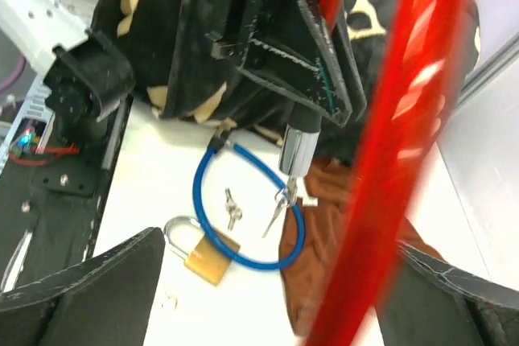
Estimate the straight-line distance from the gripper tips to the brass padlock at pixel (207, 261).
12.4 inches

